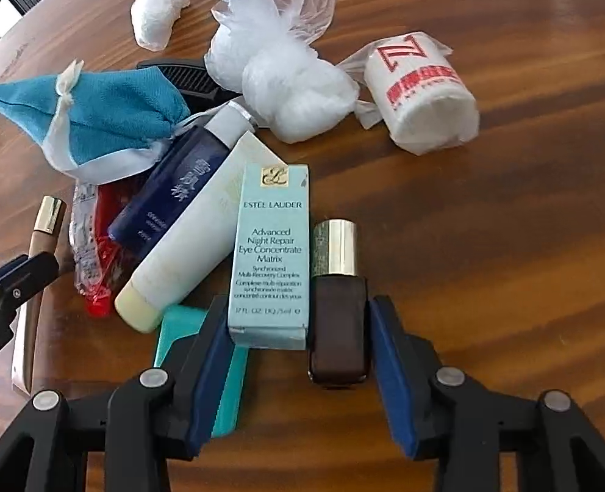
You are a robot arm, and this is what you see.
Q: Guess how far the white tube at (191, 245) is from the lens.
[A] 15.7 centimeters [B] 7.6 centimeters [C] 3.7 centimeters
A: [A]
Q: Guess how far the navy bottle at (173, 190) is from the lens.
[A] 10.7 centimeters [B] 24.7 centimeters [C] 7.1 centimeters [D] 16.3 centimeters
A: [D]
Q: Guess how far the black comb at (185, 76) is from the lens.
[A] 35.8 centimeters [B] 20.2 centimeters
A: [B]
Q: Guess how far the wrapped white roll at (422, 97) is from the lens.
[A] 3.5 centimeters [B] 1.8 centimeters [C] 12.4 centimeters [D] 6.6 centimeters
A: [C]
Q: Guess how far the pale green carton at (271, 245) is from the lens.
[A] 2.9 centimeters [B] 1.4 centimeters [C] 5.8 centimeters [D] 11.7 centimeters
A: [D]
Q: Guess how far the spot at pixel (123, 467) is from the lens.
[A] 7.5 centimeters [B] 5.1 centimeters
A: [B]
